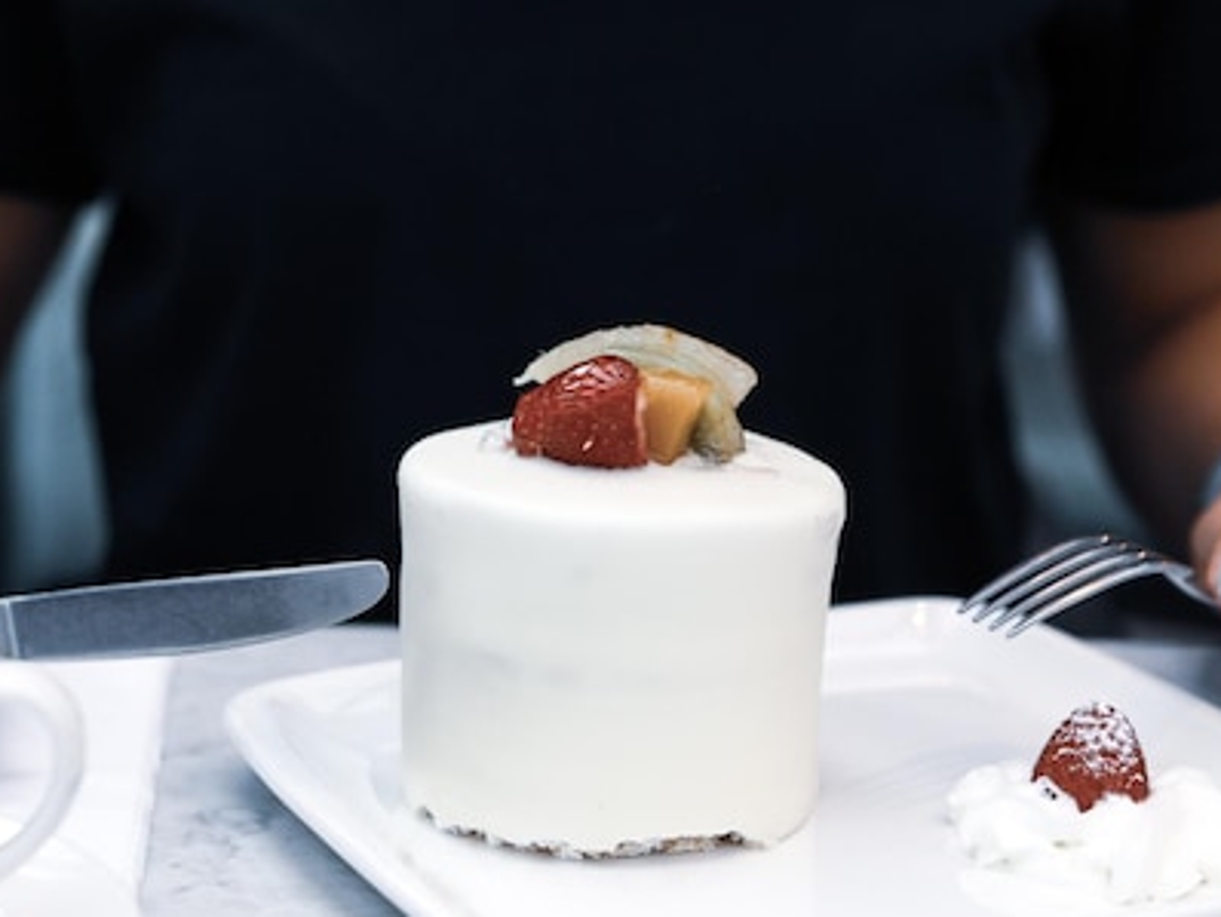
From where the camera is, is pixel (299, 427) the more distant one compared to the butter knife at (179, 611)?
yes

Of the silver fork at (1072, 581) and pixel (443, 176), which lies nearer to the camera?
the silver fork at (1072, 581)

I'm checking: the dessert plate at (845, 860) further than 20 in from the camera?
yes

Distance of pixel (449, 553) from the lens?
roughly 60.0 cm

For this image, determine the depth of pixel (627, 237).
roughly 80.9 cm

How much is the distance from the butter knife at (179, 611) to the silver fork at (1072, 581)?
roughly 19.0 cm

